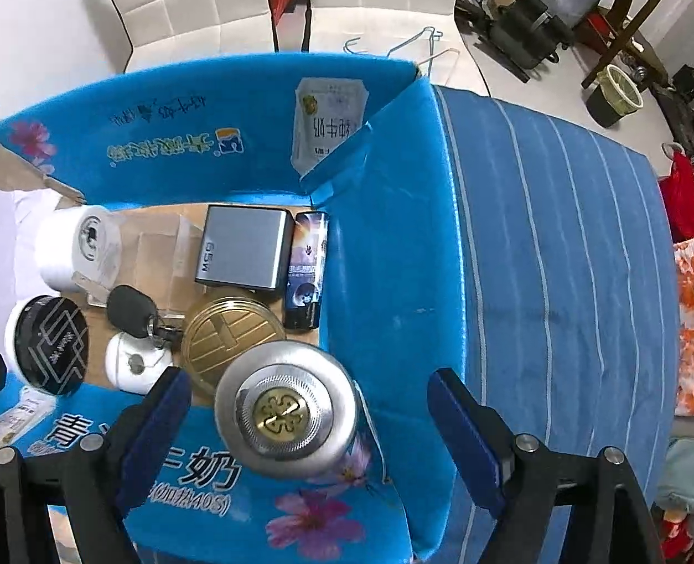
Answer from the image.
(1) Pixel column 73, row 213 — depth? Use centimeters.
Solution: approx. 16.8 centimeters
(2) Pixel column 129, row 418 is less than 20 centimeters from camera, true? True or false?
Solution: true
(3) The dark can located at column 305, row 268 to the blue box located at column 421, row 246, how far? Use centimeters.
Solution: approx. 8.9 centimeters
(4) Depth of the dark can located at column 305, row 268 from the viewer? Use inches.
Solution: approx. 8.5 inches
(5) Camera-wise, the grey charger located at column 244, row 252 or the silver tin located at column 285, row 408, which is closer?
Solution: the silver tin
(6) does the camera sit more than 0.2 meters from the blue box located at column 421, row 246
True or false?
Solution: false
